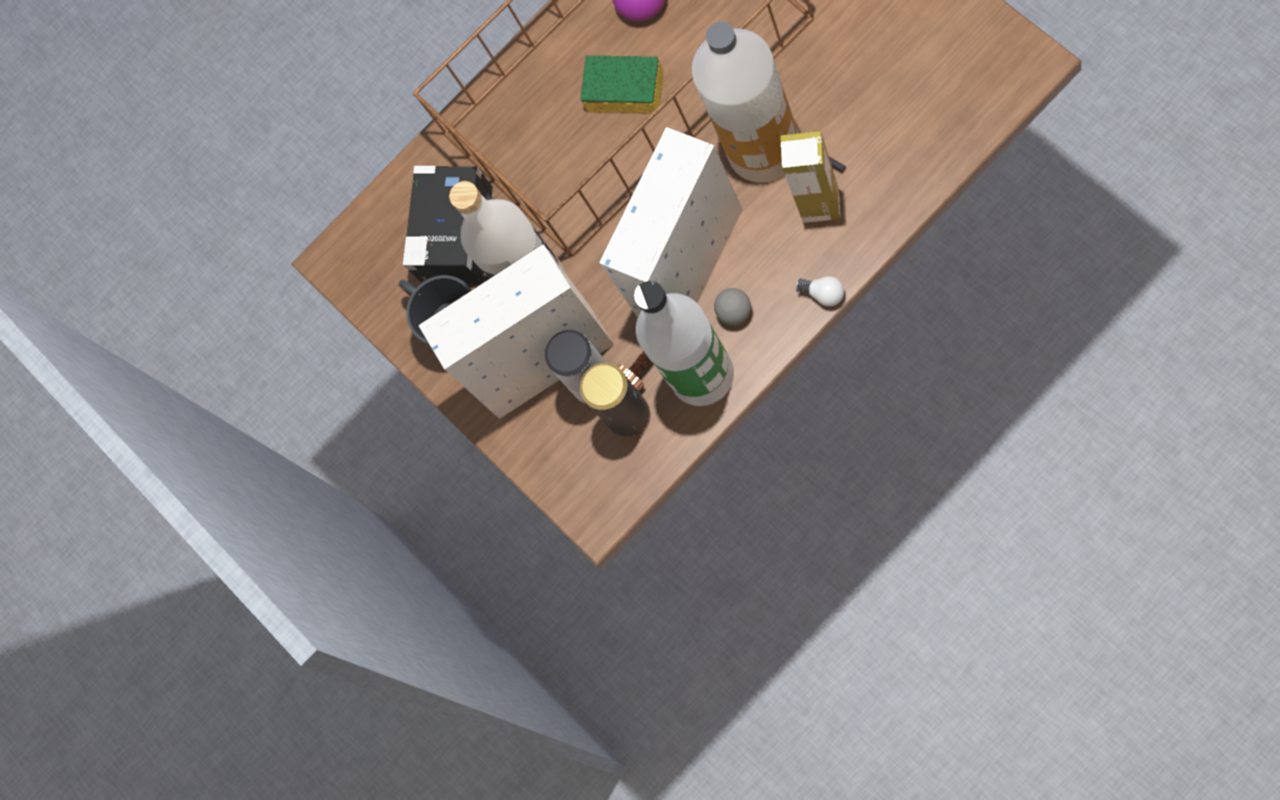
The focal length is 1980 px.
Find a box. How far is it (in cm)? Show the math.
Pixel: (440, 224)
Endpoints: (442, 275), (454, 166)
Size in the image = √((454 - 442)² + (275 - 166)²) = 110 px
True size ≈ 13.2 cm
Depth = focal length × true size / size in the image = 1980 × 13.2 / 110 = 237.6 cm
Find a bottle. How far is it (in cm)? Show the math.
Pixel: (744, 100)
Endpoints: (708, 114), (783, 88)
Size in the image = √((783 - 708)² + (114 - 88)²) = 79 px
True size ≈ 8.5 cm
Depth = focal length × true size / size in the image = 1980 × 8.5 / 79 = 213.0 cm
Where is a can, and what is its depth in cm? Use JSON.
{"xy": [615, 399], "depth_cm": 215.2}
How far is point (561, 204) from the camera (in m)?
2.233
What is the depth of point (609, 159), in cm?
223.6
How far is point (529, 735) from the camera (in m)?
2.497
